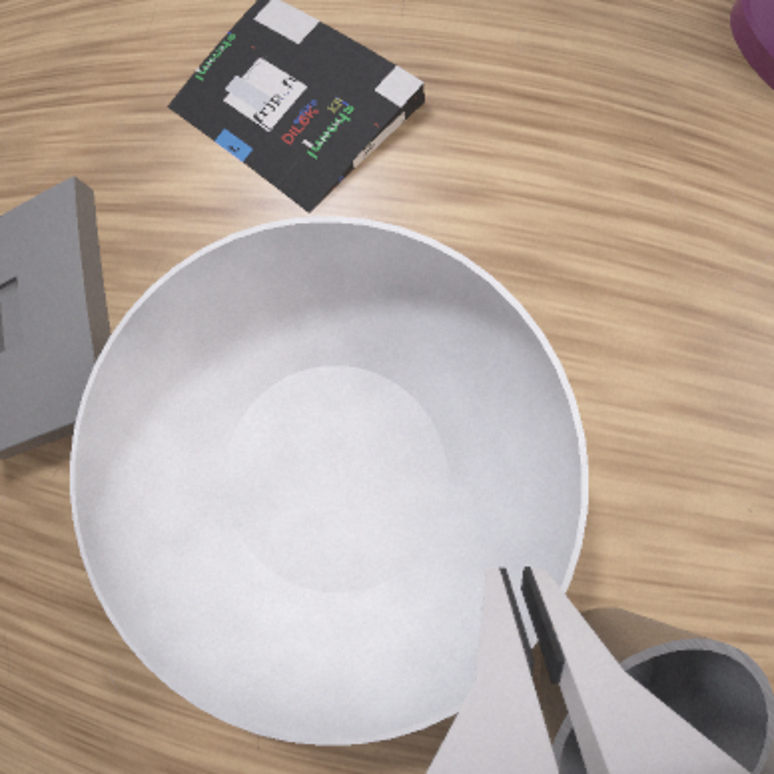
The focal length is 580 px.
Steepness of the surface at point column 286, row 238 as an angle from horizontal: 81°
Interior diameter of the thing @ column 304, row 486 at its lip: 16.2 centimeters
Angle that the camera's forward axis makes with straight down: 9°
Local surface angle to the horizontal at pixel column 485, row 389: 38°
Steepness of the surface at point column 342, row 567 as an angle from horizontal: 0°
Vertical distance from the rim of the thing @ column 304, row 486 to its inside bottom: 4.6 centimeters
